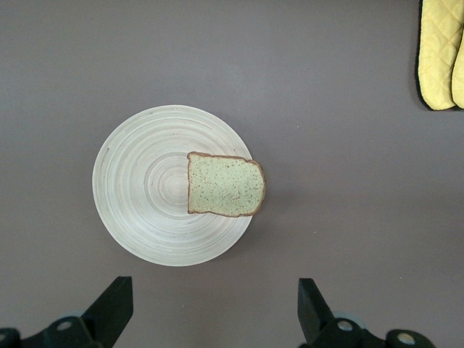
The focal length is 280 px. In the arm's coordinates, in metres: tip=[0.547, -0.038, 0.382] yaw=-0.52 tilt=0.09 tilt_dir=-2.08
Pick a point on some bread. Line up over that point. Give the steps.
Bread: at (226, 184)
Where the gripper would land: (228, 178)
Offset right in the image ≈ -0.003 m
Offset up in the image ≈ -0.011 m
Image right, in the arm's axes = (cos(yaw), sin(yaw)) = (cos(-0.52), sin(-0.52)) = (0.868, -0.497)
Image up, in the arm's axes = (-sin(yaw), cos(yaw)) = (0.497, 0.868)
Move = offset right × image right + offset up × image up = -0.003 × (0.868, -0.497) + (-0.011) × (0.497, 0.868) = (-0.008, -0.008) m
Goal = tip + move = (0.547, -0.038) + (-0.008, -0.008) = (0.539, -0.046) m
Length of the move = √((-0.008)² + (-0.008)²) = 0.011 m
Already lined up (within 0.02 m)? 0.011 < 0.02, so yes
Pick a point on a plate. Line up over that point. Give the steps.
Plate: at (139, 179)
Where the gripper would land: (228, 178)
Offset right in the image ≈ -0.169 m
Offset up in the image ≈ -0.005 m
Image right, in the arm's axes = (cos(yaw), sin(yaw)) = (cos(-0.52), sin(-0.52)) = (0.868, -0.497)
Image up, in the arm's axes = (-sin(yaw), cos(yaw)) = (0.497, 0.868)
Move = offset right × image right + offset up × image up = -0.169 × (0.868, -0.497) + (-0.005) × (0.497, 0.868) = (-0.149, 0.080) m
Goal = tip + move = (0.547, -0.038) + (-0.149, 0.080) = (0.398, 0.042) m
Length of the move = √((-0.149)² + 0.080²) = 0.169 m
Already lined up (within 0.02 m)? 0.169 ≥ 0.02, so no
